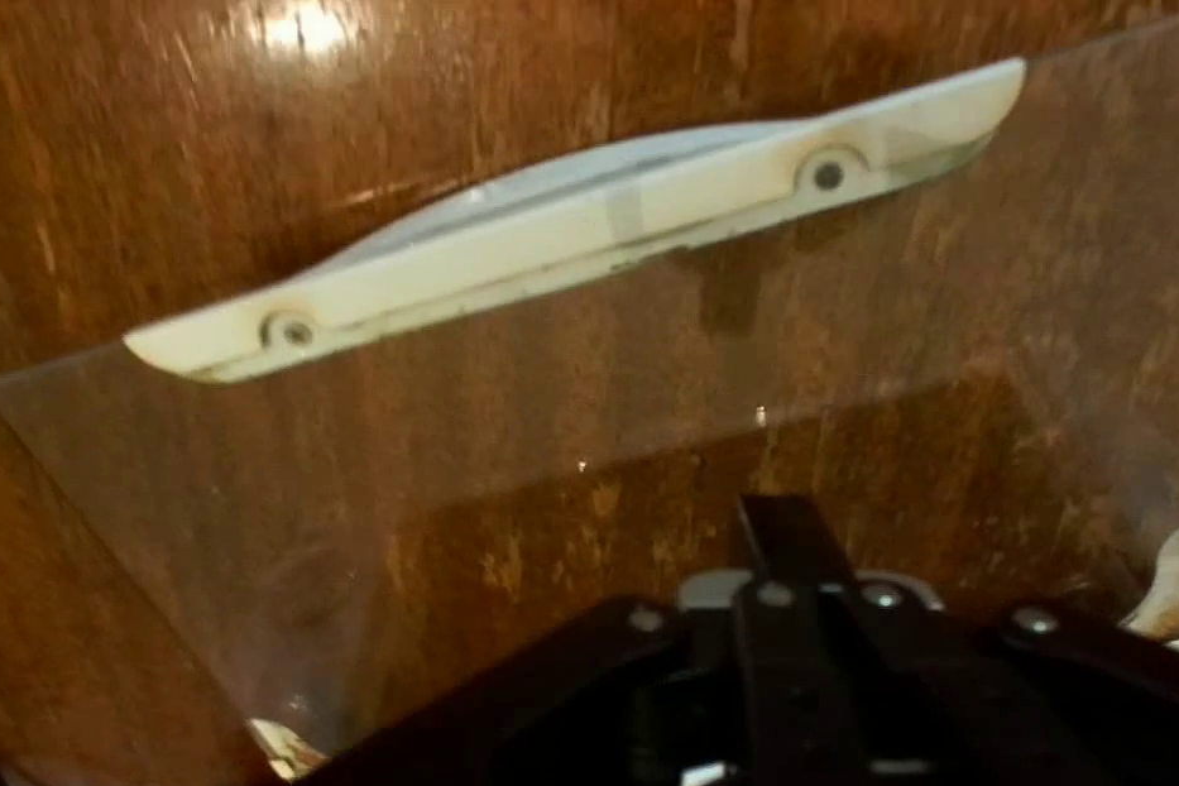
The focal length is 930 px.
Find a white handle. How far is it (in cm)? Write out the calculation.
Pixel: (597, 239)
Edges: (130, 349), (1023, 87)
Size in the image = sqrt((1023 - 130)^2 + (349 - 87)^2) = 931 px
Actual size: about 19.3 cm
Depth = focal length * actual size / size in the image = 930 * 19.3 / 931 = 19.3 cm
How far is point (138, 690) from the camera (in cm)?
31.7
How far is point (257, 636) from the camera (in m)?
0.301
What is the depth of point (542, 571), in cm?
28.2
